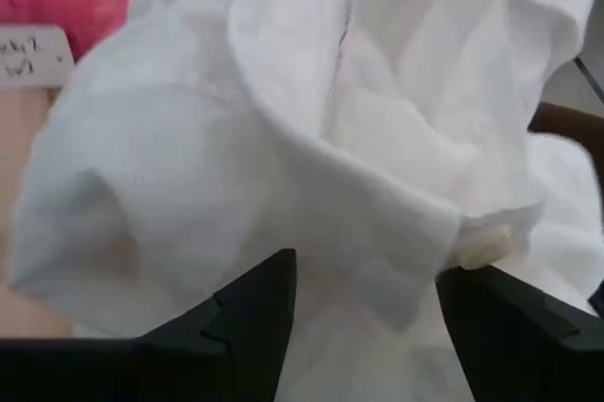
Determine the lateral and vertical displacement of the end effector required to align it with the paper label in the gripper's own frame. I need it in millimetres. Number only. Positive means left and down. (+205, -60)
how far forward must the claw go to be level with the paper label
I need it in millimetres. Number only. 147
